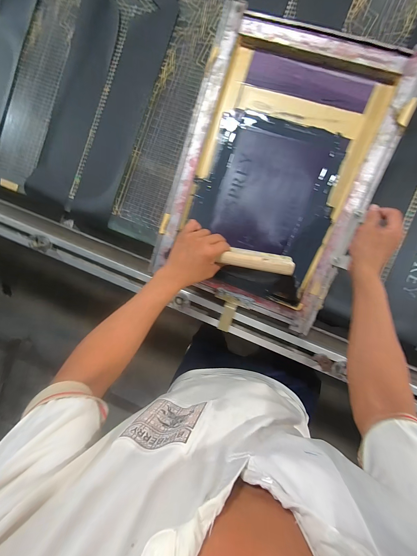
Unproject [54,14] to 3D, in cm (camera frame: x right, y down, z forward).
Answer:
(-40.7, -70.0, 66.3)

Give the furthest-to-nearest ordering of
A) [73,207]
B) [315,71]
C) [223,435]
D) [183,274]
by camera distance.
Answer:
[73,207]
[315,71]
[183,274]
[223,435]

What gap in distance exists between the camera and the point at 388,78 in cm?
41.9

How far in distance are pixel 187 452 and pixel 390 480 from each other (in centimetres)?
21.4

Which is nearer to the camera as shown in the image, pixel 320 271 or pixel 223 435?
pixel 223 435

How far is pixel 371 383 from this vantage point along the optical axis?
12.85 inches

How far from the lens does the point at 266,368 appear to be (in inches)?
27.30

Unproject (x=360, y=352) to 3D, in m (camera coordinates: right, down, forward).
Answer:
(0.245, 0.119, 0.353)

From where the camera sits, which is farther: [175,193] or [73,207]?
[73,207]

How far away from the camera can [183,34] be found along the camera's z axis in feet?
1.921

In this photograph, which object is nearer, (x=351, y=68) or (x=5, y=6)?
(x=351, y=68)

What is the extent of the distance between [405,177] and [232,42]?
1.465 feet

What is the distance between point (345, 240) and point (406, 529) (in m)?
0.417

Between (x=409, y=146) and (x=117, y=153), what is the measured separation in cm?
71.7

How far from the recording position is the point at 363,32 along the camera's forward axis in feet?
1.659

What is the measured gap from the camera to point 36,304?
1.762 m

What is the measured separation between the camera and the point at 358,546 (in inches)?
5.35

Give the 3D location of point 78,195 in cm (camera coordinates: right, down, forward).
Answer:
(-35.2, -22.5, 66.5)

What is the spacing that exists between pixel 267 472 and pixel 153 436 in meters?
0.136

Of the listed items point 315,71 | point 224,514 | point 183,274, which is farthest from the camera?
point 315,71

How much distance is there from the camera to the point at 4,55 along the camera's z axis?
696 millimetres

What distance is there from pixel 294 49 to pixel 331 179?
251mm

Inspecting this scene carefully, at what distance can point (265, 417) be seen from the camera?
1.189 ft
